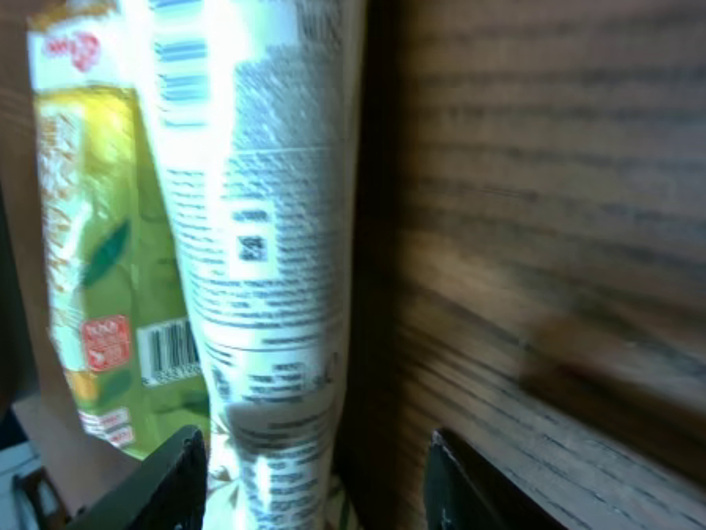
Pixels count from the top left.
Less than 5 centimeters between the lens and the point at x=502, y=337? No
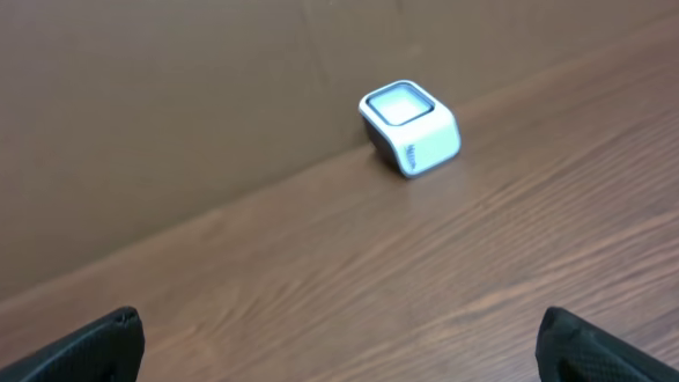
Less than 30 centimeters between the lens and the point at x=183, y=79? No
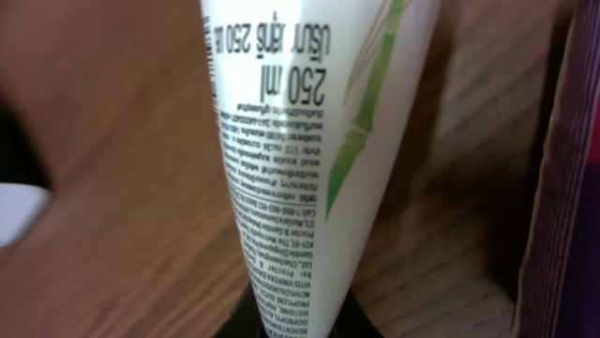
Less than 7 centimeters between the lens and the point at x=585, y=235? No
